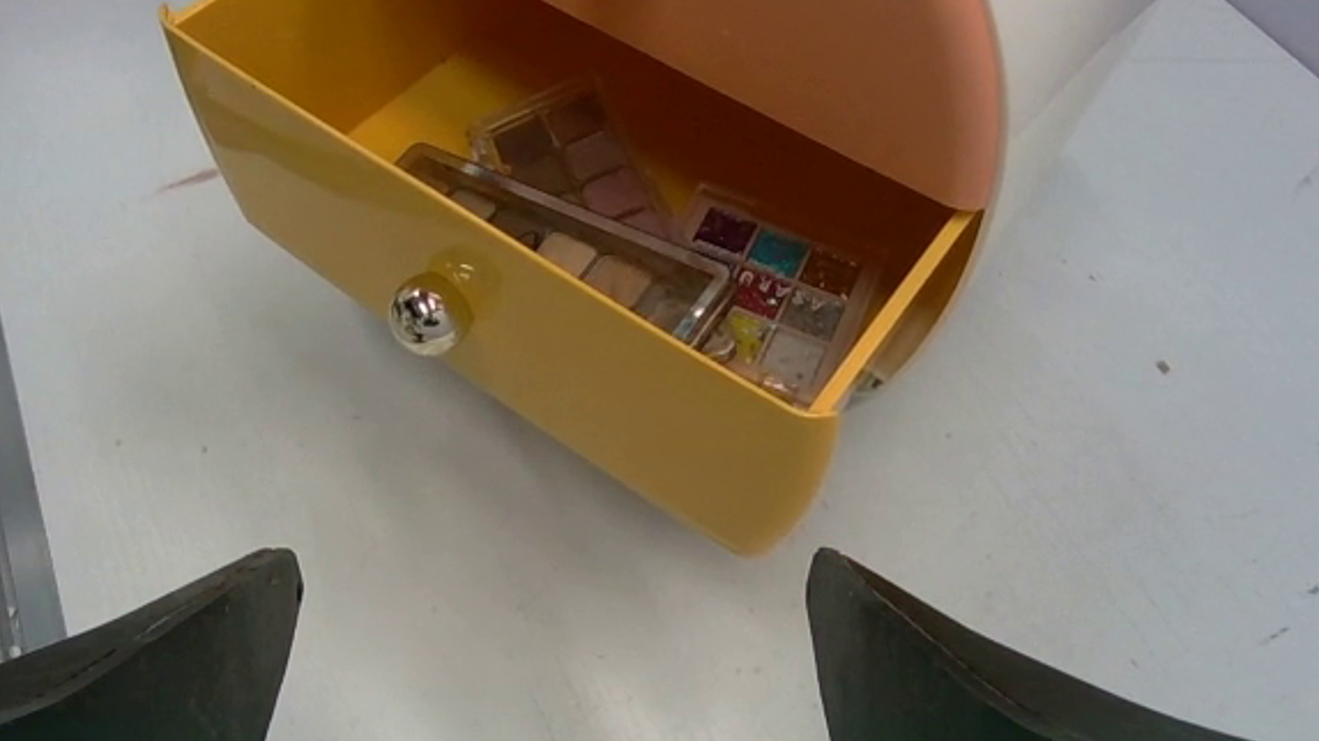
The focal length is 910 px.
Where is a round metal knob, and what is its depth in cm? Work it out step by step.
Pixel: (429, 307)
Endpoints: (401, 289), (456, 344)
Apparent span = sqrt((456 - 401)**2 + (344 - 289)**2) = 78 px
Physical span ~ 2.1 cm
Depth = focal length * physical span / apparent span = 910 * 2.1 / 78 = 24.5 cm
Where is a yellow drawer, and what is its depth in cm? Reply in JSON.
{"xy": [367, 42], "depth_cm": 31.5}
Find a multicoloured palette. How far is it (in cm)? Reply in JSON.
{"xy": [802, 300], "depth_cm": 29.6}
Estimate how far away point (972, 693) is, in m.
0.089
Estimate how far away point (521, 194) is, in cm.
28.5
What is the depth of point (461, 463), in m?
0.384
